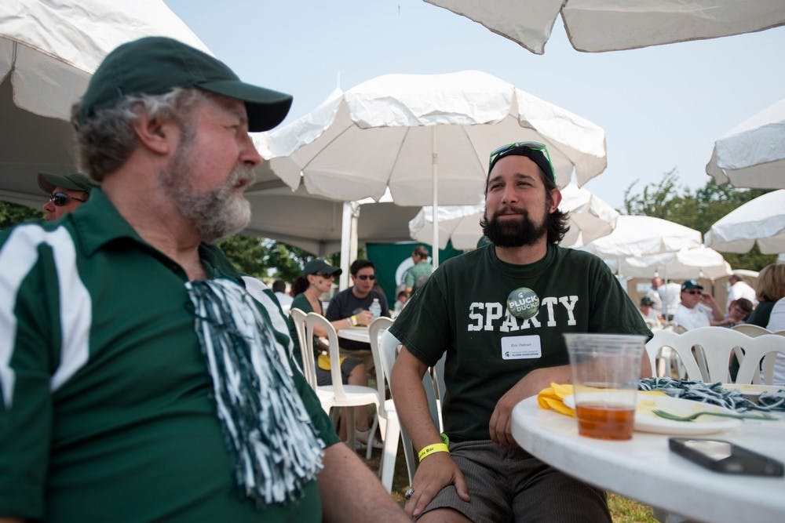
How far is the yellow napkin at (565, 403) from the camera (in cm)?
132.1
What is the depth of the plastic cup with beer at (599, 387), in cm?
102.1
